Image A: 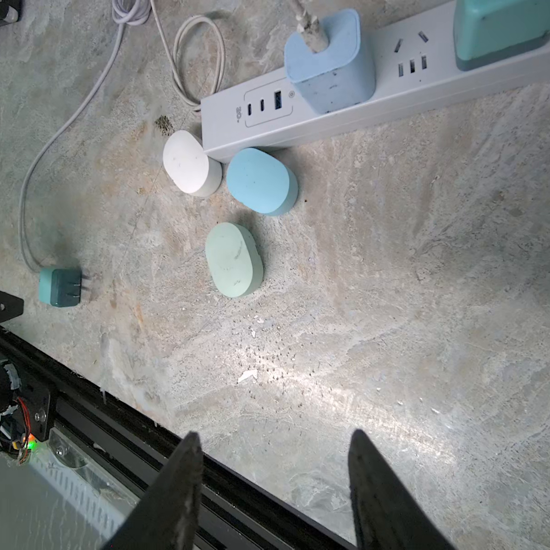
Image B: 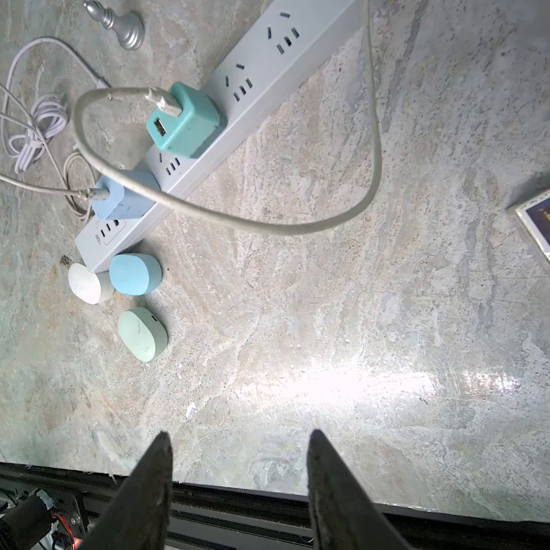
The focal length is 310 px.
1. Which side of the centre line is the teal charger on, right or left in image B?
Left
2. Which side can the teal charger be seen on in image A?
Right
